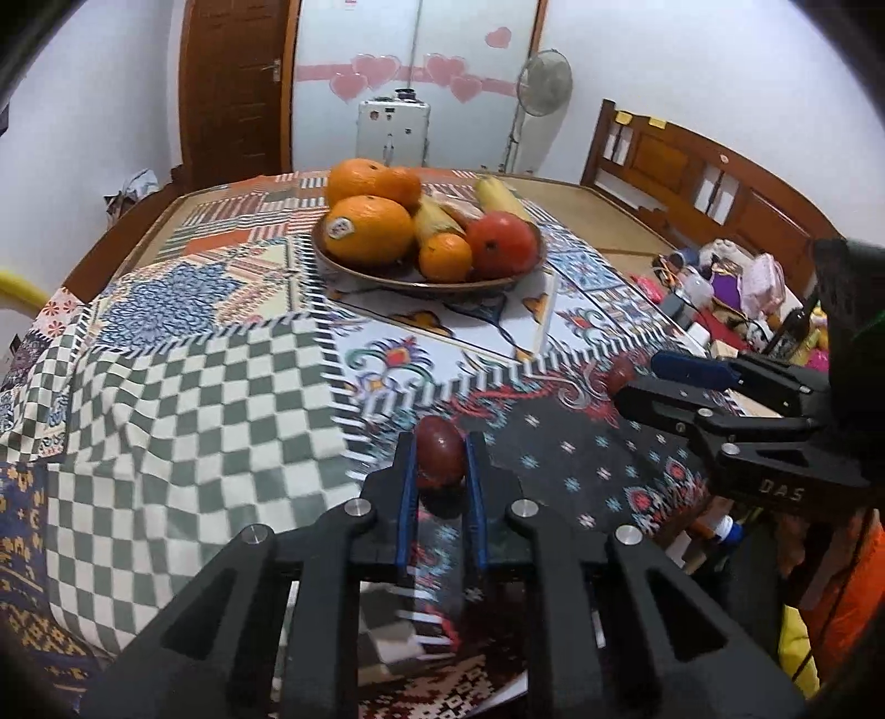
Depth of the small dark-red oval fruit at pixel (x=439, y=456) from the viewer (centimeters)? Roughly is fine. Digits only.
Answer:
11
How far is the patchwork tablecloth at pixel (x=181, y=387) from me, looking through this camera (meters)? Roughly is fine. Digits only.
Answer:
0.15
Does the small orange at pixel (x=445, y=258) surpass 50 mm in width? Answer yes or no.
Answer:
no
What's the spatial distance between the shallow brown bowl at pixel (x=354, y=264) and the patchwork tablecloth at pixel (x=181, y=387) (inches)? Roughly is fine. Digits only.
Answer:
5
